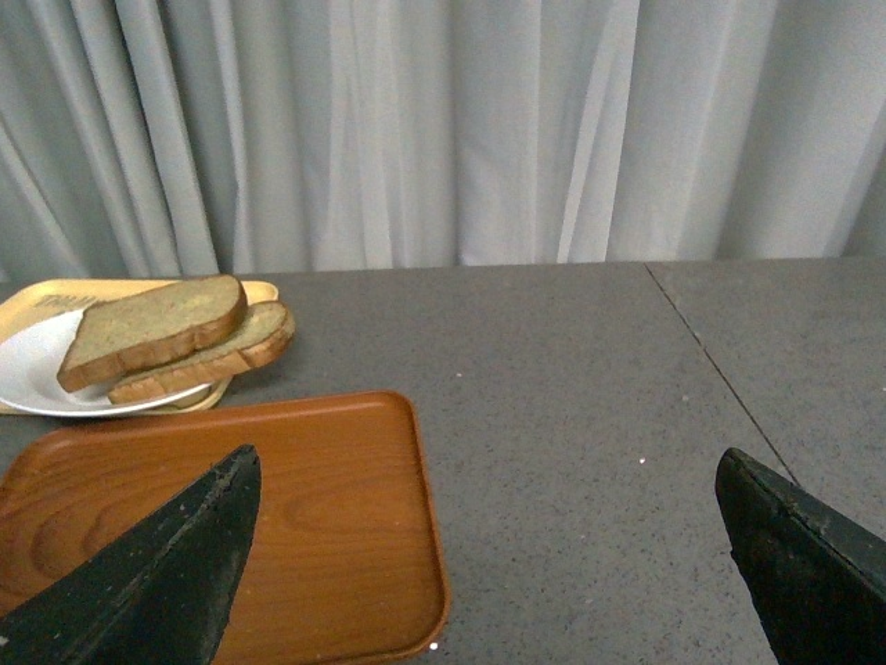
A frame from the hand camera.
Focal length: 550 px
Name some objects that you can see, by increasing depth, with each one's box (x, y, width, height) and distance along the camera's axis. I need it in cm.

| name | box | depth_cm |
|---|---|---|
| brown tray | [0, 392, 450, 273] | 34.7 |
| bread slice | [57, 274, 191, 118] | 45.4 |
| bread slice | [108, 301, 187, 102] | 47.4 |
| white plate | [0, 310, 210, 107] | 51.5 |
| grey curtain | [0, 0, 886, 281] | 58.9 |
| beige tray | [0, 278, 278, 138] | 62.8 |

